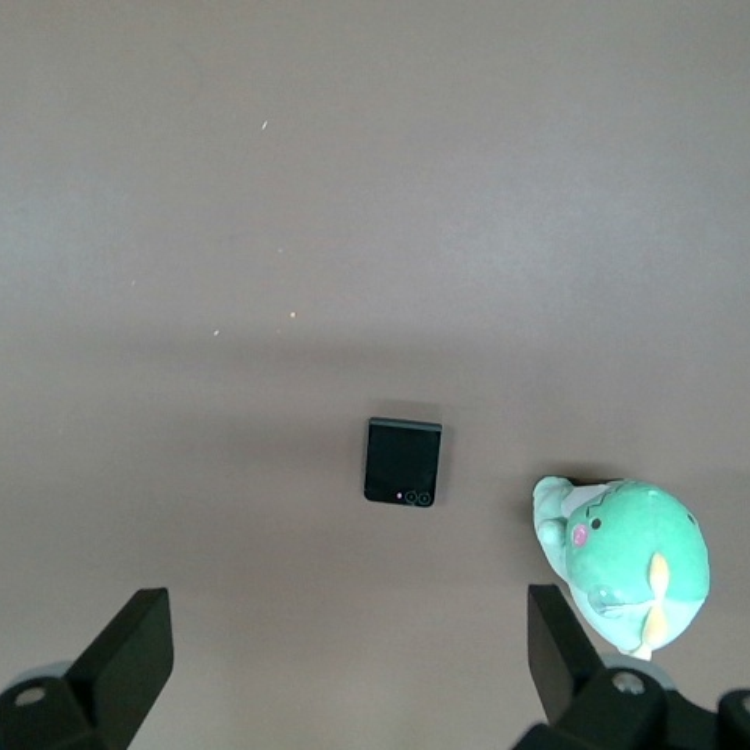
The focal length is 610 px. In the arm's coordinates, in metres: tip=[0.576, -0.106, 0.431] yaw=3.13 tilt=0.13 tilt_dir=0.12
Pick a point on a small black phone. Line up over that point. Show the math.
Small black phone: at (402, 449)
Where the gripper would land: (430, 379)
Offset right in the picture ≈ -0.026 m
Offset up in the picture ≈ -0.067 m
Picture right, in the arm's axes = (cos(yaw), sin(yaw)) = (cos(3.13), sin(3.13)) = (-1.000, 0.012)
Picture up, in the arm's axes = (-sin(yaw), cos(yaw)) = (-0.012, -1.000)
Move = offset right * picture right + offset up * picture up = -0.026 * (-1.000, 0.012) + (-0.067) * (-0.012, -1.000) = (0.027, 0.067) m
Target = tip + move = (0.576, -0.106) + (0.027, 0.067) = (0.603, -0.039) m
Distance to move = sqrt(0.027^2 + 0.067^2) = 0.072 m
Already lined up (within 0.02 m)? 0.072 >= 0.02, so no
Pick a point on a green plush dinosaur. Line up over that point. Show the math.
Green plush dinosaur: at (627, 547)
Where the gripper would land: (430, 379)
Offset right in the picture ≈ 0.147 m
Offset up in the picture ≈ -0.096 m
Picture right, in the arm's axes = (cos(yaw), sin(yaw)) = (cos(3.13), sin(3.13)) = (-1.000, 0.012)
Picture up, in the arm's axes = (-sin(yaw), cos(yaw)) = (-0.012, -1.000)
Move = offset right * picture right + offset up * picture up = 0.147 * (-1.000, 0.012) + (-0.096) * (-0.012, -1.000) = (-0.146, 0.098) m
Target = tip + move = (0.576, -0.106) + (-0.146, 0.098) = (0.430, -0.008) m
Distance to move = sqrt((-0.146)^2 + 0.098^2) = 0.176 m
Already lined up (within 0.02 m)? 0.176 >= 0.02, so no
